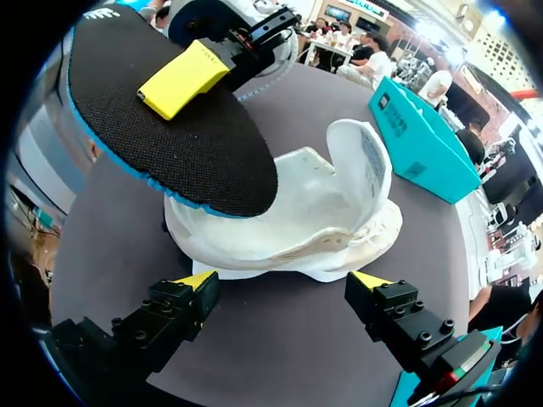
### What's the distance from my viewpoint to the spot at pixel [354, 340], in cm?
It's 17.5 cm away.

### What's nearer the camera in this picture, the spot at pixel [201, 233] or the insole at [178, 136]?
It's the insole at [178, 136].

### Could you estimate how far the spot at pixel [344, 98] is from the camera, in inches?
It's roughly 19.1 in from the lens.

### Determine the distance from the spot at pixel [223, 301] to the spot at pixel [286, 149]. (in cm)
I get 25.4 cm.

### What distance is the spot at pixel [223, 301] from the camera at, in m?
About 0.174 m.

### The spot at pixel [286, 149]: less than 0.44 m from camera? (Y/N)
Y.

